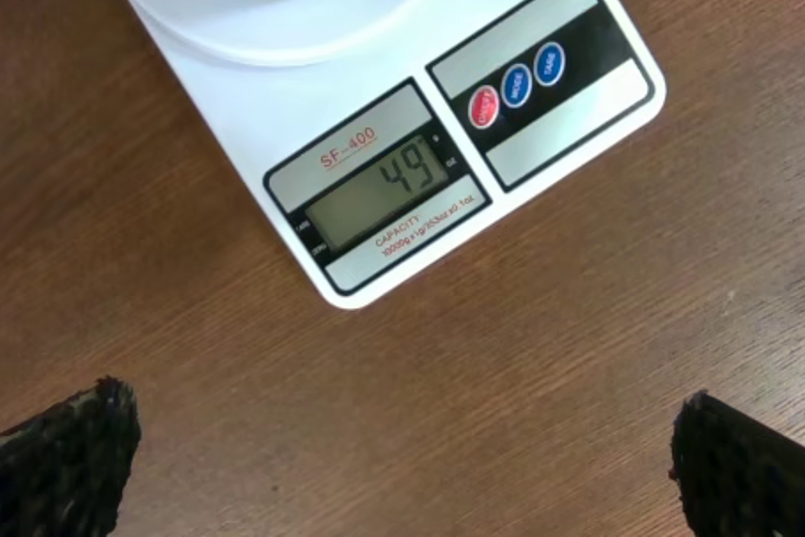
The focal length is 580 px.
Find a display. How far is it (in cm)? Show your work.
Pixel: (405, 174)
Edges: (318, 229), (435, 156)
Apparent size = sqrt((435 - 318)^2 + (229 - 156)^2) = 138 px
Actual size: about 5.1 cm
Depth = focal length * actual size / apparent size = 580 * 5.1 / 138 = 21.4 cm
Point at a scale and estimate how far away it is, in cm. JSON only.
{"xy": [412, 91], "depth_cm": 21.1}
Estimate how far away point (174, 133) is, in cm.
23.7
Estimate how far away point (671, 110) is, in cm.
22.7
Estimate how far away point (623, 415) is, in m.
0.226
